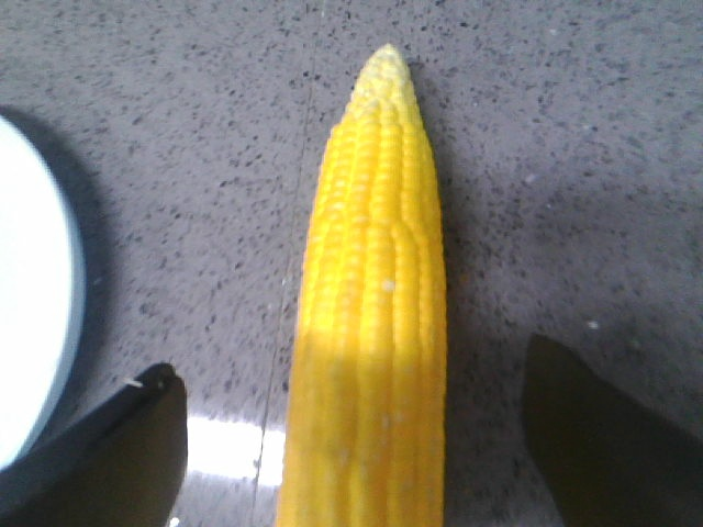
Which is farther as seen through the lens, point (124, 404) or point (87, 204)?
point (87, 204)

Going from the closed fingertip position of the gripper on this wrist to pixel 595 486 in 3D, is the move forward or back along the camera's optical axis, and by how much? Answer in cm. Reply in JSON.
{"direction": "back", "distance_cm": 2.8}

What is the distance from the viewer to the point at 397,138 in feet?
0.570

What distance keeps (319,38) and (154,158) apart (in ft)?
0.284

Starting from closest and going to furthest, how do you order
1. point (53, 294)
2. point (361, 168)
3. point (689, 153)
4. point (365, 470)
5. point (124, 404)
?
1. point (124, 404)
2. point (365, 470)
3. point (361, 168)
4. point (689, 153)
5. point (53, 294)

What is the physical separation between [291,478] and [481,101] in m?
0.152

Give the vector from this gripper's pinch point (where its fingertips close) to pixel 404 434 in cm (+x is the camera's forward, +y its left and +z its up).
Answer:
(3.0, -1.2, -1.7)

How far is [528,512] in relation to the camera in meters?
0.179

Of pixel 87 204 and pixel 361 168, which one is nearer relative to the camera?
pixel 361 168

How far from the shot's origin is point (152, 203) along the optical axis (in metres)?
0.227

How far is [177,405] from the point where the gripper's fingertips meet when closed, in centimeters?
3.8

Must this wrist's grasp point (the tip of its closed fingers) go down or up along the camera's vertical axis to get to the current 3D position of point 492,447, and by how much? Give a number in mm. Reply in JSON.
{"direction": "down", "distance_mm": 35}

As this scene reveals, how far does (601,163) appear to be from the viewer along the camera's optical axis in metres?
0.199

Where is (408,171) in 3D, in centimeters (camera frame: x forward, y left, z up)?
(17.0, -1.9, 2.5)

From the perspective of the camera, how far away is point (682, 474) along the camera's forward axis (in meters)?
0.070

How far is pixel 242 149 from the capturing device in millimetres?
225

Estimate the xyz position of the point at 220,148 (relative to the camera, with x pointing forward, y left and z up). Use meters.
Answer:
(0.227, 0.054, 0.043)

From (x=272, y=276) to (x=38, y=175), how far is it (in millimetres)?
102

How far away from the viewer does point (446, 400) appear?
191 millimetres

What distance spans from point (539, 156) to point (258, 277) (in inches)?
4.59

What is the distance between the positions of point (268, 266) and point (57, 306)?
0.082m

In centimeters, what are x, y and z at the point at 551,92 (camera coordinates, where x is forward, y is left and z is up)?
(20.8, -7.8, 6.0)

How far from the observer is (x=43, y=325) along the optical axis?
0.212 metres

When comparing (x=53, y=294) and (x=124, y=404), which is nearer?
(x=124, y=404)

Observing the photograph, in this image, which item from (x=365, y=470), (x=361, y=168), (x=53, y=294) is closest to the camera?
(x=365, y=470)

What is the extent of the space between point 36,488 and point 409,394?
0.319 feet

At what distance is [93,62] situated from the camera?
248 millimetres
